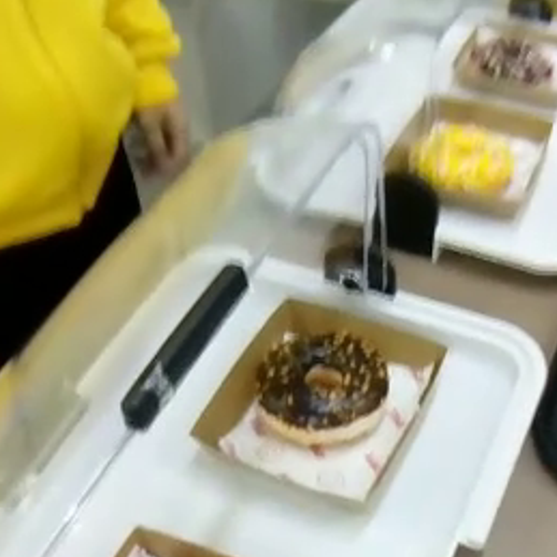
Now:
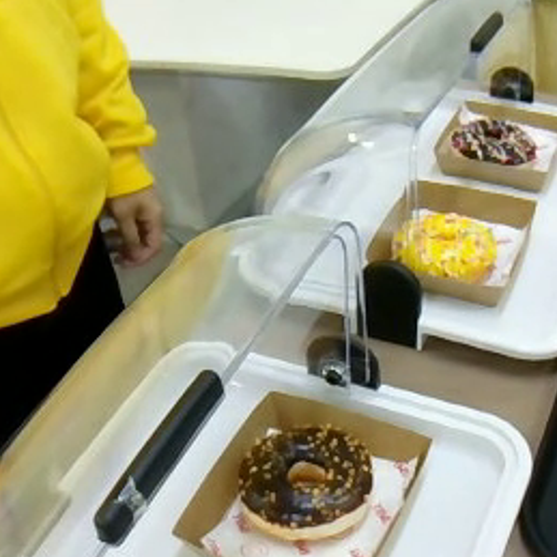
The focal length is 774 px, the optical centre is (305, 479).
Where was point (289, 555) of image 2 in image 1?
[304, 458]
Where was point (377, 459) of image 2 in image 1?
[393, 365]
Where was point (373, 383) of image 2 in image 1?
[390, 290]
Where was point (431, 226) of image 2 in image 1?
[449, 139]
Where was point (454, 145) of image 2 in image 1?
[472, 61]
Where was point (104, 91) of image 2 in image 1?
[130, 1]
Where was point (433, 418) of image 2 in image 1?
[449, 327]
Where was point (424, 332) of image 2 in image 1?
[440, 244]
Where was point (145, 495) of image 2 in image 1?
[171, 382]
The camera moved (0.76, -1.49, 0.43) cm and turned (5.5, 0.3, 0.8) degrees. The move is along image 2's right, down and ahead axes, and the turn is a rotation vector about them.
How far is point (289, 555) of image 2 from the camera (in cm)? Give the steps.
In image 1: (304, 458)
Lens distortion: small
With the camera's turn undone = (304, 458) rotated by (-5.5, -0.3, -0.8) degrees = (300, 532)
Shift in y = 532 − 555 = -23 px
Pixels from centre = 532 − 479 = 53 px
Depth = (focal length × move down − pixels from centre × move ahead) / shift = (774 × (-1.49) − 53 × 0.43) / (-23) = (-1153.26 − 22.79) / (-23) = -1176.05 / (-23) = 51.1 cm
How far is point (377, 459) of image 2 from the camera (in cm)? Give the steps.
In image 1: (393, 365)
Lens distortion: small
With the camera's turn undone = (393, 365) rotated by (-5.5, -0.3, -0.8) degrees = (387, 439)
Shift in y = 439 − 459 = -20 px
Pixels from centre = 439 − 479 = -40 px
Depth = (focal length × move down − pixels from centre × move ahead) / shift = (774 × (-1.49) − (-40) × 0.43) / (-20) = (-1153.26 − (-17.2)) / (-20) = -1136.06 / (-20) = 56.8 cm
